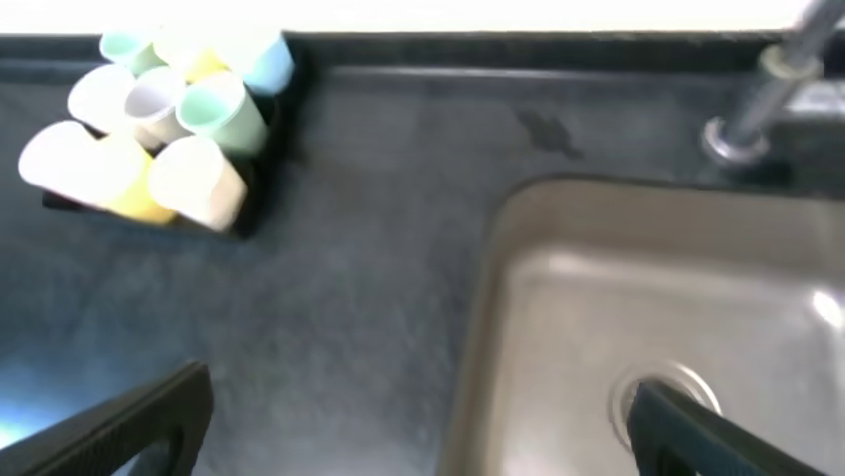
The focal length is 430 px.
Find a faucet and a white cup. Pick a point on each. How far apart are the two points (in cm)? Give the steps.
Faucet: at (734, 140), depth ≈ 38.6 cm
White cup: at (156, 93), depth ≈ 47.9 cm
Offset in the image plane ≈ 58.2 cm
Depth offset = 47.9 - 38.6 = 9.3 cm
Straight-line distance = √(offset in the image plane² + depth offset²) = √(58.2² + 9.3²) = 58.9 cm
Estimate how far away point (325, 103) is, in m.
0.518
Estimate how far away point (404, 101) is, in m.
0.496
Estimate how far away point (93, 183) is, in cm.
42.7
